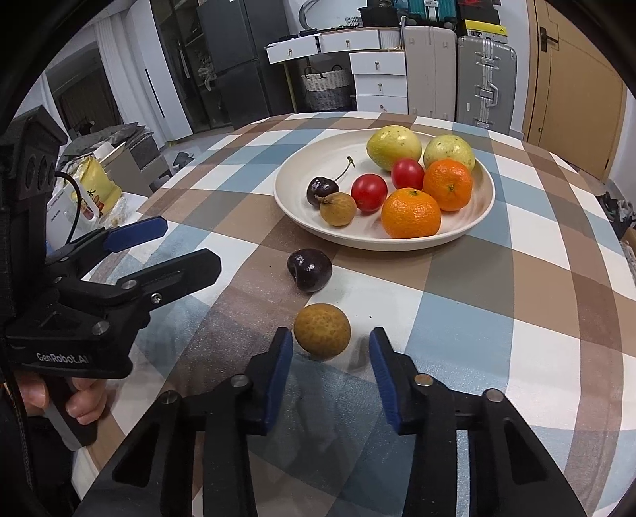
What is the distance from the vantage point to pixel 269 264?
19.3 cm

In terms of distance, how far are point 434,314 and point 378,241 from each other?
59 mm

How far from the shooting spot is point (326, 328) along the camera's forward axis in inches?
4.83

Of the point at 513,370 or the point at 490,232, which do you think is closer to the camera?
the point at 513,370

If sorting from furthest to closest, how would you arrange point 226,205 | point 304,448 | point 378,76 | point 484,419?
point 378,76 → point 226,205 → point 304,448 → point 484,419

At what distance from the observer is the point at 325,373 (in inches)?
5.25

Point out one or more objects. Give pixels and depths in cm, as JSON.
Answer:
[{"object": "small tan longan", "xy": [338, 209], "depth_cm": 18.5}, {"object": "stem", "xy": [343, 173], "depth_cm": 23.6}]

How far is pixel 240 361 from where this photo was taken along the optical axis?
145 mm

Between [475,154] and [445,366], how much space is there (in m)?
0.30

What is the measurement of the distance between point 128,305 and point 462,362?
172 millimetres

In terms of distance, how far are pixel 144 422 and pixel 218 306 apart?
0.416 feet

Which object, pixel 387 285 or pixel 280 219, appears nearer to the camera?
pixel 387 285

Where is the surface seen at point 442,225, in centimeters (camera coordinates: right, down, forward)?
(9.5, -4.2, 18.7)

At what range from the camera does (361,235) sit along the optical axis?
0.19 metres

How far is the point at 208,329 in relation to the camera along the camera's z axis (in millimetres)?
163

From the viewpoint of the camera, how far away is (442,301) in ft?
0.49

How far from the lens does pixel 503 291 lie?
14.4cm

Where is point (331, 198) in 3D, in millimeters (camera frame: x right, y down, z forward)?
(1, -60, 186)
